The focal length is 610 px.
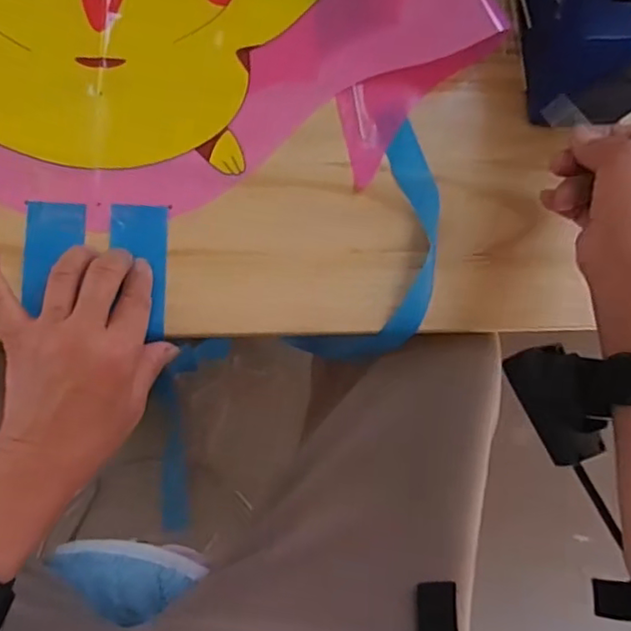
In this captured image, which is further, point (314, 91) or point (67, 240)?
point (314, 91)

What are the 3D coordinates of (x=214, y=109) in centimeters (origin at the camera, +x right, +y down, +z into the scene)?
(-7.6, -15.0, 43.9)

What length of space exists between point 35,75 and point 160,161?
0.106 m

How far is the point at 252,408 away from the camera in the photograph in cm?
92.3

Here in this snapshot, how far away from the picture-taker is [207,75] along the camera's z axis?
17.31 inches

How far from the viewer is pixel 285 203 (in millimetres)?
451

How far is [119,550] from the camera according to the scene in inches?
18.56

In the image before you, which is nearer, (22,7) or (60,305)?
(60,305)

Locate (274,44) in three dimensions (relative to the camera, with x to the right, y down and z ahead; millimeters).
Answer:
(-33, -201, 452)

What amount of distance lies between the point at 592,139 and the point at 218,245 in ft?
0.837

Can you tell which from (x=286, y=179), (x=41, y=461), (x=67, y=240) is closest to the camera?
(x=41, y=461)

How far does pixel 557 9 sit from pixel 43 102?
0.373 m

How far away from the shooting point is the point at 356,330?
17.75 inches

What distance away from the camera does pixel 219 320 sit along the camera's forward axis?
1.414 ft

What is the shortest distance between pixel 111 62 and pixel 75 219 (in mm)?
116

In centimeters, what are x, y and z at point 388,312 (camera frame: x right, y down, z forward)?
(4.9, -0.2, 45.4)

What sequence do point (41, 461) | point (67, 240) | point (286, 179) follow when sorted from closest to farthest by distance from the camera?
point (41, 461) < point (67, 240) < point (286, 179)

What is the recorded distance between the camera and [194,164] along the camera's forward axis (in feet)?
1.417

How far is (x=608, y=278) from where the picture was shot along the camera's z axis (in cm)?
37.8

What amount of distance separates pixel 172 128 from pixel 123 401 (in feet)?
0.656

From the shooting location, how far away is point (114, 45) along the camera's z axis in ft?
1.378

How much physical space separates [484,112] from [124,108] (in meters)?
0.287
